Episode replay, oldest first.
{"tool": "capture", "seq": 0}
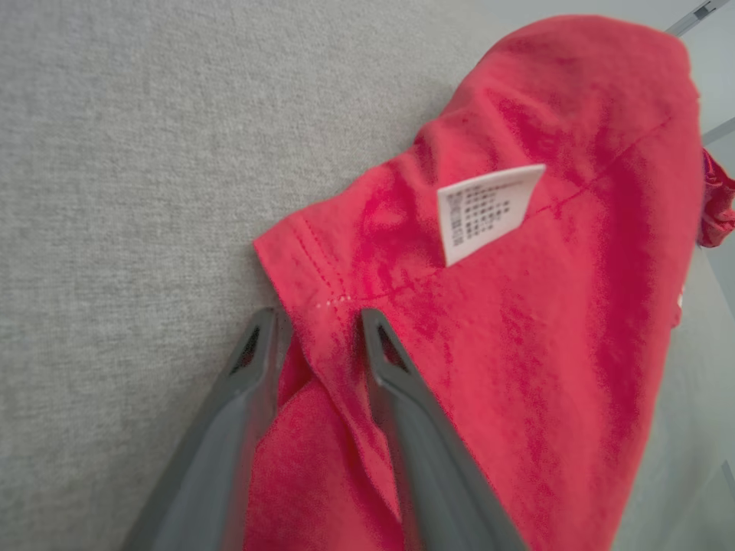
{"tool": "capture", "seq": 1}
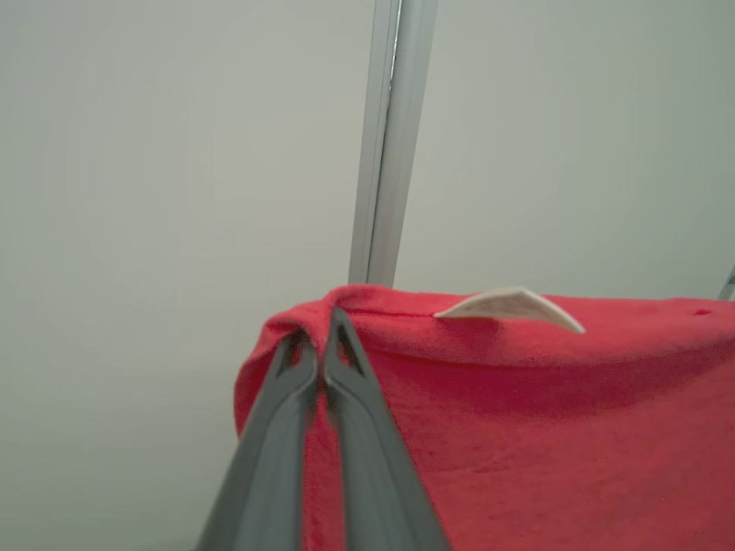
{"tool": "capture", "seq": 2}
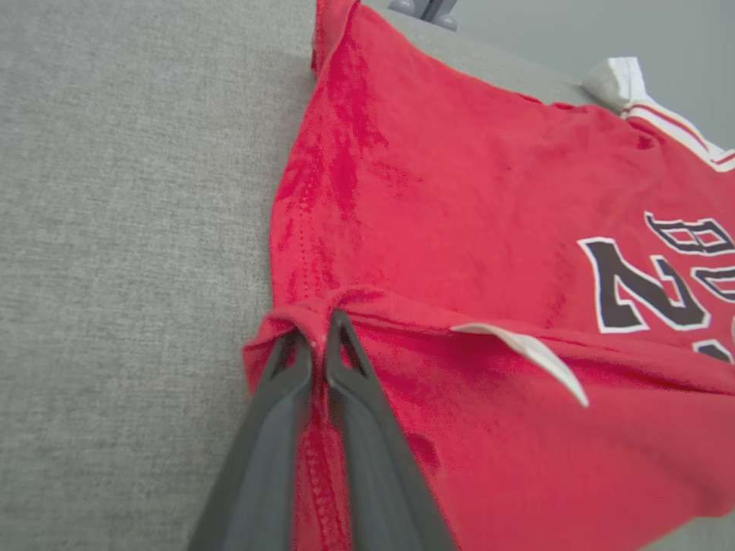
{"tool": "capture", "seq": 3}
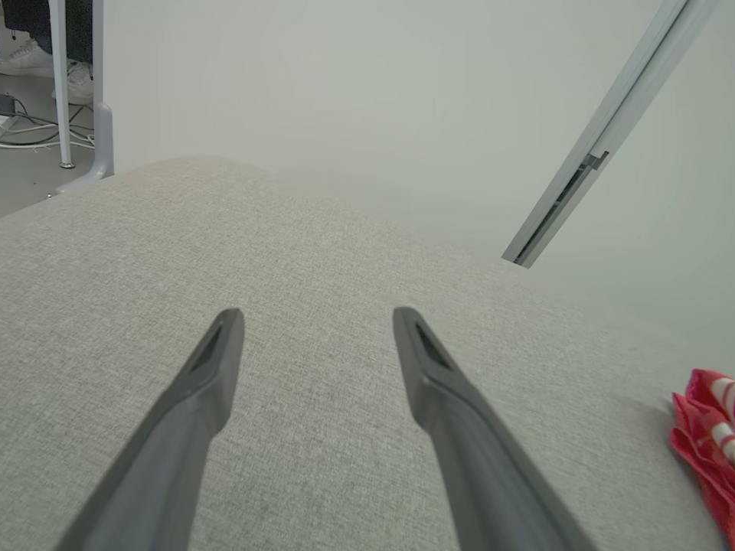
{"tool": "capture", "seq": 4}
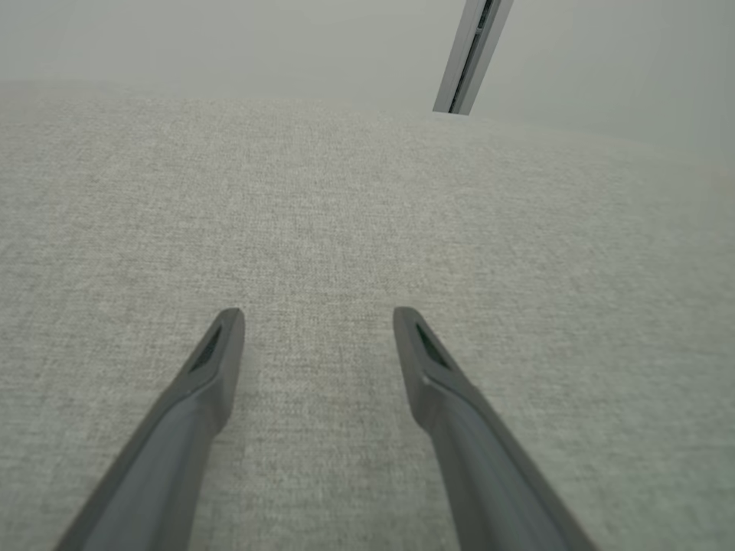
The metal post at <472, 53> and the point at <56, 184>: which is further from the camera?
The metal post at <472, 53>.

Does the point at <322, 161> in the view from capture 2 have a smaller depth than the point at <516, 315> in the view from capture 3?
Yep.

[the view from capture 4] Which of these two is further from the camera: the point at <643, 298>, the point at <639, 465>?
The point at <643, 298>.

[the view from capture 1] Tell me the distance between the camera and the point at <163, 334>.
16.3 inches.

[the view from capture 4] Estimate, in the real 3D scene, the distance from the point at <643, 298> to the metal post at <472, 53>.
22.4 inches.

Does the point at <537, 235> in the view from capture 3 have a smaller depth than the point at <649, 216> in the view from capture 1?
Nope.

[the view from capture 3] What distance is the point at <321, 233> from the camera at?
14.5 inches.

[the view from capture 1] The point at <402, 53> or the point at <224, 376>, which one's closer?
The point at <402, 53>.

